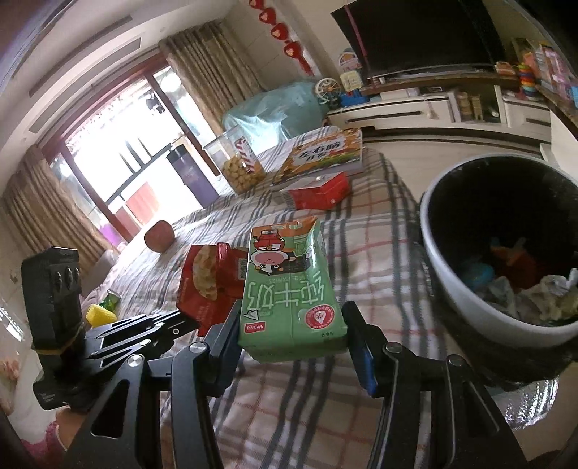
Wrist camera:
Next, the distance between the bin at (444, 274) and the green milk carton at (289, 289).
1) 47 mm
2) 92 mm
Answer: 2)
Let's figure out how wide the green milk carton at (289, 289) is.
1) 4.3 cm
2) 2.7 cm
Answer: 1)
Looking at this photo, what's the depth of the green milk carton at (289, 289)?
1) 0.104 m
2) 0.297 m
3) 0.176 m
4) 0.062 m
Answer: 1)
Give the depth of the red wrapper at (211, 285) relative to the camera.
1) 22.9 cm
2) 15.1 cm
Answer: 2)
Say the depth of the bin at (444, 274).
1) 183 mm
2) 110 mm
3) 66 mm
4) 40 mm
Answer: 2)
